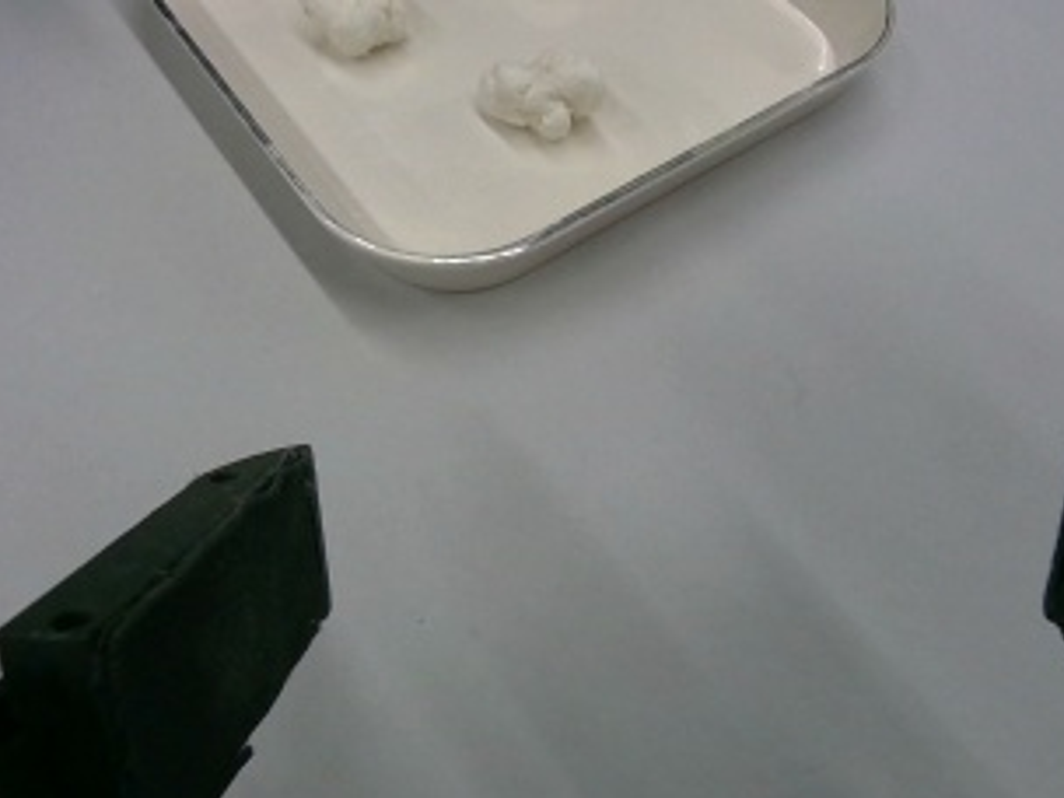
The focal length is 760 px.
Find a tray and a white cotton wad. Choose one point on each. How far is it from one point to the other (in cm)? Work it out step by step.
Tray: at (449, 201), depth ≈ 16.5 cm
White cotton wad: at (540, 96), depth ≈ 16.6 cm
Offset in the image plane ≈ 3.1 cm
Depth offset = 16.6 - 16.5 = 0.1 cm
Total distance = √(offset in the image plane² + depth offset²) = √(3.1² + 0.1²) = 3.1 cm
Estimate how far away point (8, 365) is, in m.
0.141
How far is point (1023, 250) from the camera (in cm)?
17.8
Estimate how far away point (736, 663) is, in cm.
12.9
